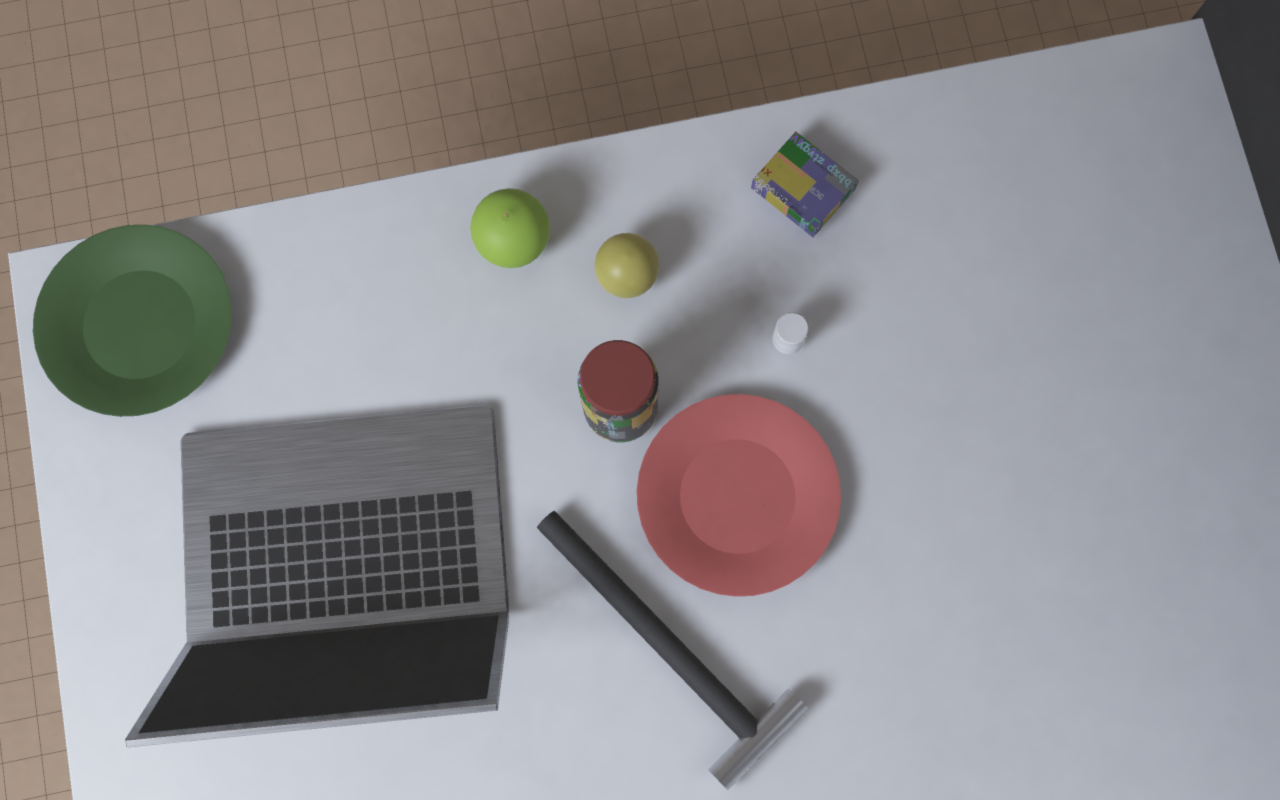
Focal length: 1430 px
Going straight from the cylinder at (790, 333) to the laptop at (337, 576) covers 1.7 feet.
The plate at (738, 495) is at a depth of 4.7 feet.
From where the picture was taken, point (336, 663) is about 4.4 feet away.
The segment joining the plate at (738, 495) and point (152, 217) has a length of 4.1 feet.
